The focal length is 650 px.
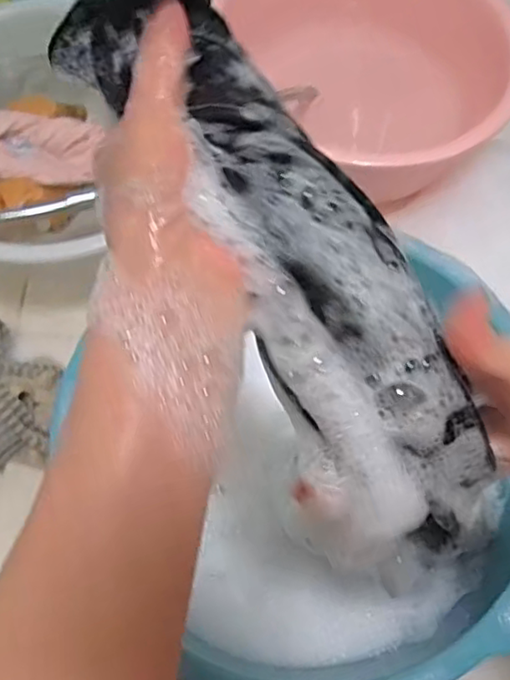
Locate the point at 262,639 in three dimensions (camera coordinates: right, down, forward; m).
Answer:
(0.006, 0.235, 0.510)

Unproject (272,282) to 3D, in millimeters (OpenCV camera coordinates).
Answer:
(7, -22, 243)

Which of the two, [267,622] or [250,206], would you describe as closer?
[250,206]

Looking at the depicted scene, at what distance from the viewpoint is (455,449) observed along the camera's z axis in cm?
29.2

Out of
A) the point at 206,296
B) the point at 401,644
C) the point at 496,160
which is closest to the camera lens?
the point at 206,296

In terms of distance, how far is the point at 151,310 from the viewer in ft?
0.736

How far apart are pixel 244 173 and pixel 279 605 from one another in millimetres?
394

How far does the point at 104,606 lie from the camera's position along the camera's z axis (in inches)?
7.83

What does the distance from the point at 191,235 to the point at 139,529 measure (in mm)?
102

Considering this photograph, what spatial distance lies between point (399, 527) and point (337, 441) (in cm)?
5.9

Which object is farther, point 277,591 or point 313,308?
point 277,591

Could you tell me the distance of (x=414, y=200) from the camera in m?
0.789

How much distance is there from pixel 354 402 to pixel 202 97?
0.442ft

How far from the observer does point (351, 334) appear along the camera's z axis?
0.824ft

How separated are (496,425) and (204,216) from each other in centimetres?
17.5

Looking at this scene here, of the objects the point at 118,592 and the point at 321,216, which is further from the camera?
the point at 321,216

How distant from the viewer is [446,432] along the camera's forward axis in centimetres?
28.5

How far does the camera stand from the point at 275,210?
239 millimetres

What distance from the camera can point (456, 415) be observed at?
0.283 meters

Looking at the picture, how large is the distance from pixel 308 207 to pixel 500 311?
1.133ft

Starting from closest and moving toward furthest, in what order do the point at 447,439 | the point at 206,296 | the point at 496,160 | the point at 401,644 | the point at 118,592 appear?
1. the point at 118,592
2. the point at 206,296
3. the point at 447,439
4. the point at 401,644
5. the point at 496,160

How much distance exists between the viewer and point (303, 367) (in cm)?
26.1

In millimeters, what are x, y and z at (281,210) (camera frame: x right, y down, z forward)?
(10, -48, 240)
